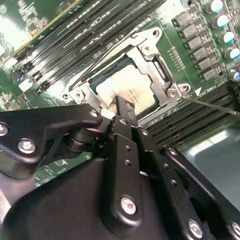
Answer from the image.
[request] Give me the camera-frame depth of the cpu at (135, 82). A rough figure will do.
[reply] Close to 17 cm.
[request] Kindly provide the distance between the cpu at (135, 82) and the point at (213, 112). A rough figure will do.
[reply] It comes to 9 cm.
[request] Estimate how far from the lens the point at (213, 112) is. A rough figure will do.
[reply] Somewhere near 20 cm.
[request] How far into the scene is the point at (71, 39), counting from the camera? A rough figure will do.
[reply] The point at (71, 39) sits about 16 cm away.
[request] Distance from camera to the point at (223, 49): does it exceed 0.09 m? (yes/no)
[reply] yes
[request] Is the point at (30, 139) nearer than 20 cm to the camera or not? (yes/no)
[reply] yes
